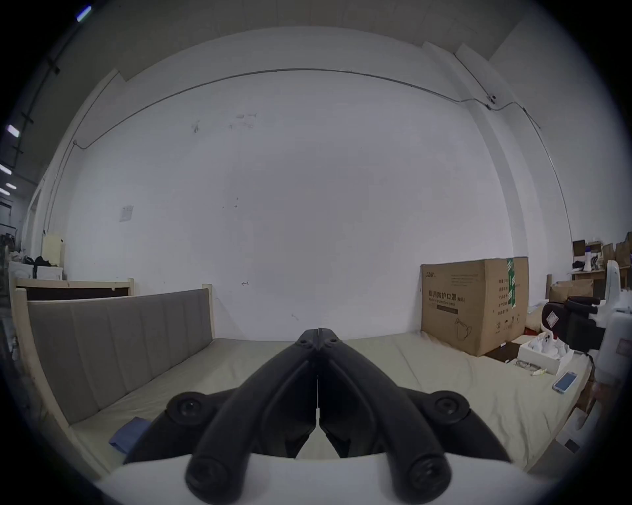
Input: the point at (459, 270) vs the point at (367, 322), which is further away
Tell me briefly.
Output: It's the point at (367, 322).
Input: For this image, determine the depth of the point at (288, 145). Tell me briefly.
Output: 1.30 meters, roughly.
Input: Report the depth value at the point at (435, 177). Tell me briefly.
Output: Around 1.32 meters.
Input: Give me the direct distance from the point at (288, 145) to the point at (459, 270). Tell me briefly.
Output: It's about 1.45 meters.
Input: distance the point at (409, 185) and the point at (435, 177)
Tell me briefly.
Output: About 0.32 meters, straight-line.
Input: Estimate the camera's range to the point at (409, 185). Tell me briefly.
Output: I'd estimate 1.30 meters.
Input: What is the direct line distance between the point at (367, 322) and the point at (341, 115)? Tell me briefly.
Output: Looks like 1.70 meters.
Input: distance from camera to the point at (277, 272)? Tell me briefly.
Output: 1.20 meters or so.
